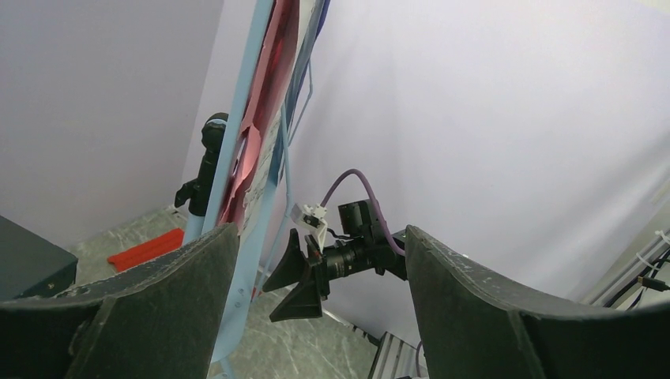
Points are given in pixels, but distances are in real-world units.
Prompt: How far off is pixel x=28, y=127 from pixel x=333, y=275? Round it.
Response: 0.55 m.

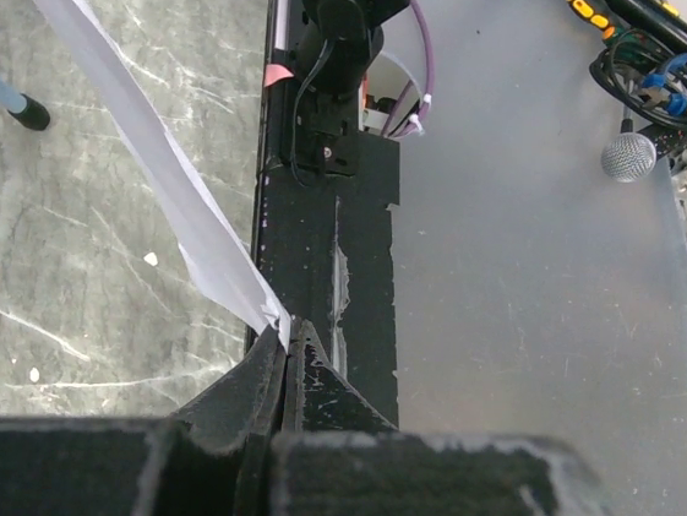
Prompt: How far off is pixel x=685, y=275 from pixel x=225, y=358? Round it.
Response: 0.53 m.

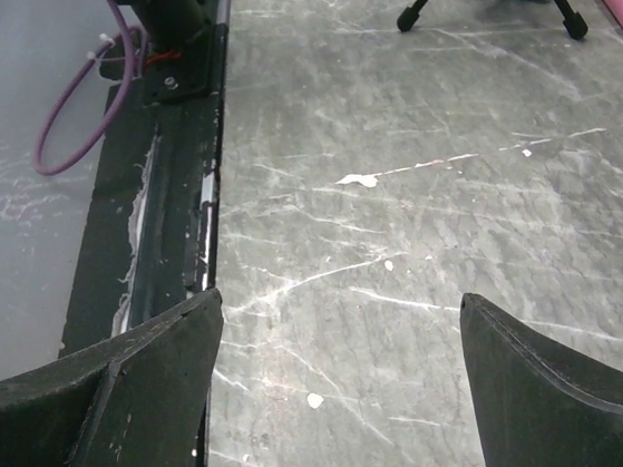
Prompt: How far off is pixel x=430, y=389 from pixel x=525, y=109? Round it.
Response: 0.24 m.

